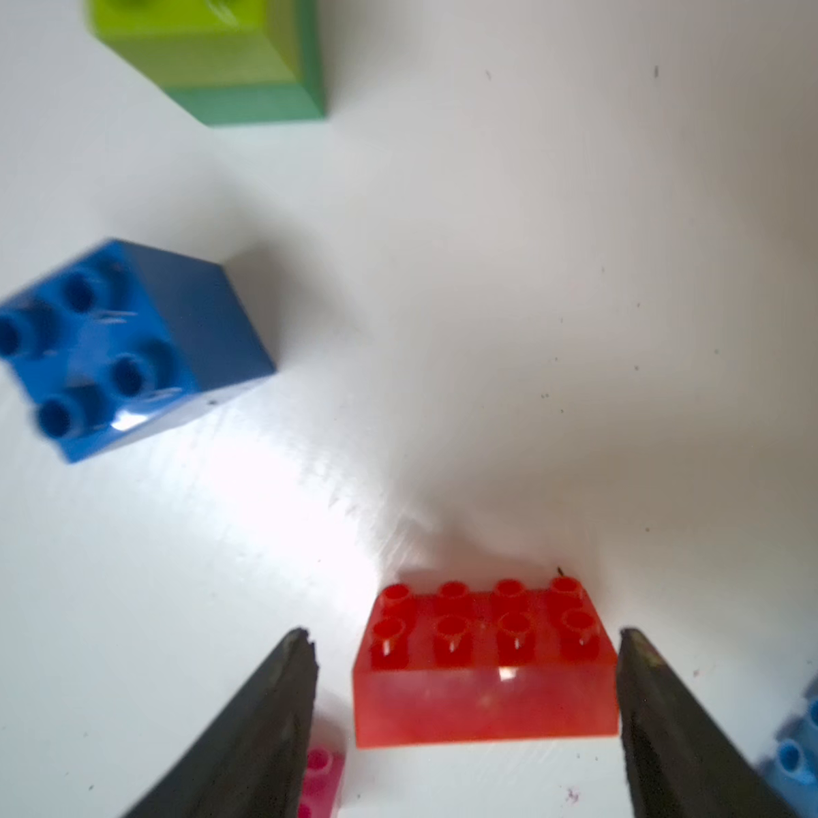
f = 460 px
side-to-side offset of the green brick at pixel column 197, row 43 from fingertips It comes to 0.053 metres to the left.
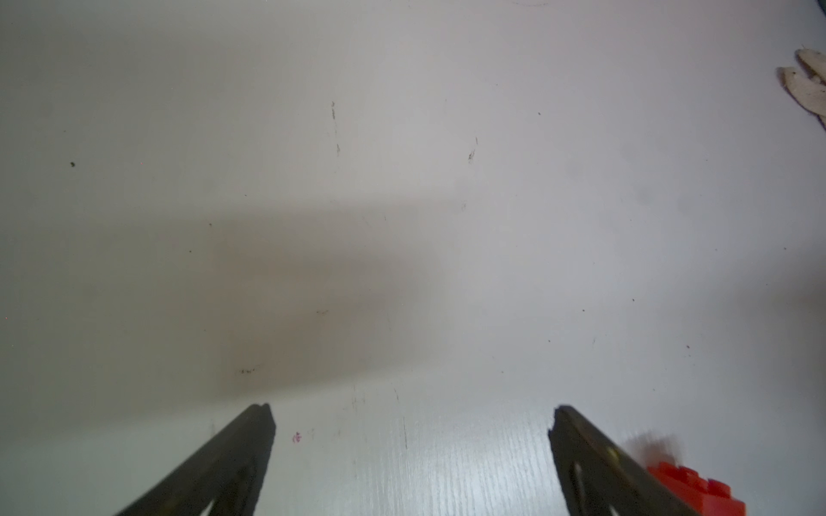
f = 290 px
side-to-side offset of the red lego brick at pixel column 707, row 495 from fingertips It comes to 0.165 metres to the right.
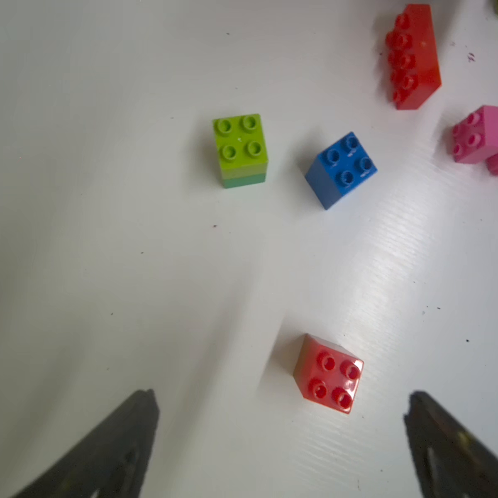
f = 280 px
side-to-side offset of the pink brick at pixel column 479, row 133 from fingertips It comes to 0.157 metres to the right.
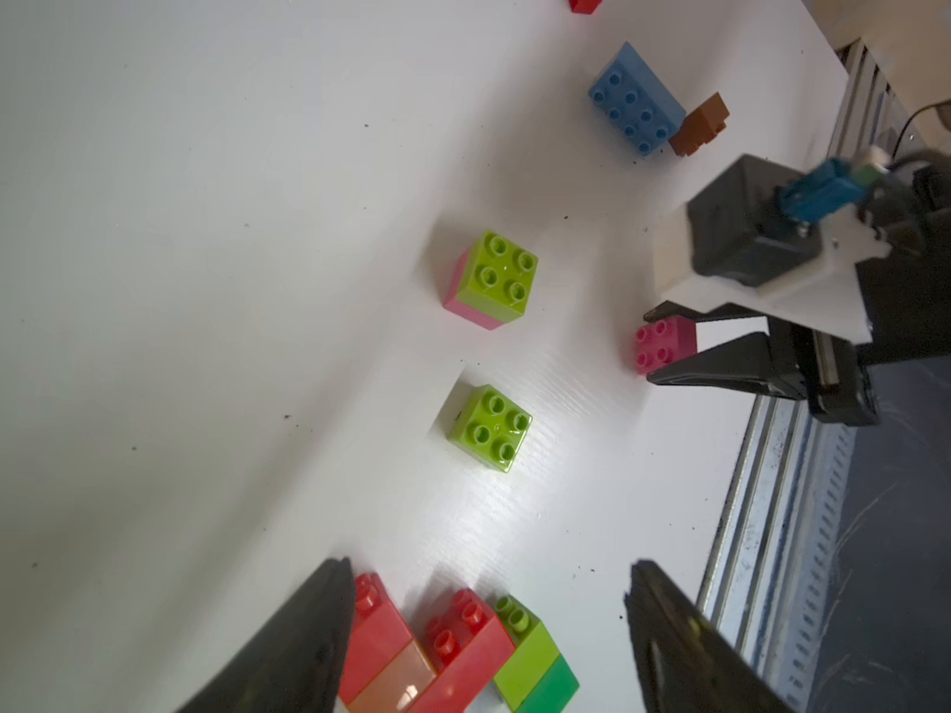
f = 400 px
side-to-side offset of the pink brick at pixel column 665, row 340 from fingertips It comes to 0.112 metres to the right.
